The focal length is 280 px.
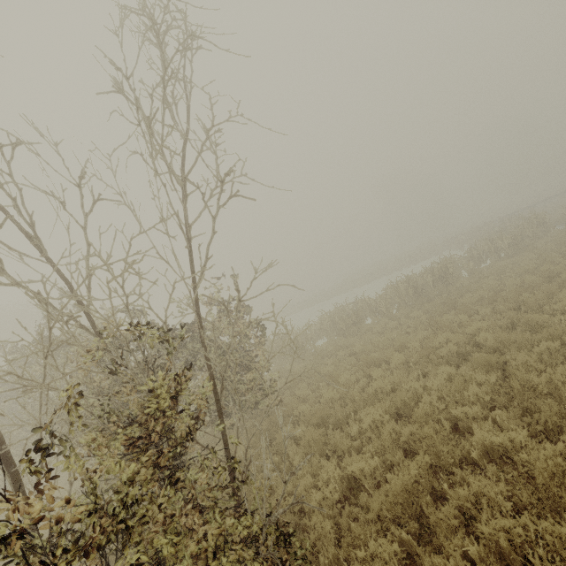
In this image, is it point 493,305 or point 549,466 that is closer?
point 549,466

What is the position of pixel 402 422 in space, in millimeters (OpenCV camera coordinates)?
(2718, 3159, 6418)

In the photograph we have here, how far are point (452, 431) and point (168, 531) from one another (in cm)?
564

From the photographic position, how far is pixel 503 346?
765 cm

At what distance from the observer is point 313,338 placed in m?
17.8

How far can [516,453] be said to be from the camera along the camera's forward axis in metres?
4.55

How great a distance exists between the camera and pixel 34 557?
7.00 ft

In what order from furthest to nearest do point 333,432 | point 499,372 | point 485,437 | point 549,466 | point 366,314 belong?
1. point 366,314
2. point 333,432
3. point 499,372
4. point 485,437
5. point 549,466

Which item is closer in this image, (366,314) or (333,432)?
(333,432)

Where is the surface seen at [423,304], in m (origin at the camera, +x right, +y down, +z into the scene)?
(7.32, 1.13, 14.78)

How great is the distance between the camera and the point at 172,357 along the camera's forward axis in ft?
14.1

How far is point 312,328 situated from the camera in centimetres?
1919

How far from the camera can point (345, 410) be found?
27.9 feet

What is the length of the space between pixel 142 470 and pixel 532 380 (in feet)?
23.0

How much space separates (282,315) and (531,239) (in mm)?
32664

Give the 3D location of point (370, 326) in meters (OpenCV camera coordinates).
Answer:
(4.67, 2.32, 15.02)

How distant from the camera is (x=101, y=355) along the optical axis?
3461 mm

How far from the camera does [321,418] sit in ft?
25.8

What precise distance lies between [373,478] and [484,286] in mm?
11420

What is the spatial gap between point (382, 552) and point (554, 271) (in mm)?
12888

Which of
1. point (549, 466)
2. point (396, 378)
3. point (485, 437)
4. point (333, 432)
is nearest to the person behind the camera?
point (549, 466)

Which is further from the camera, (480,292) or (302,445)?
(480,292)
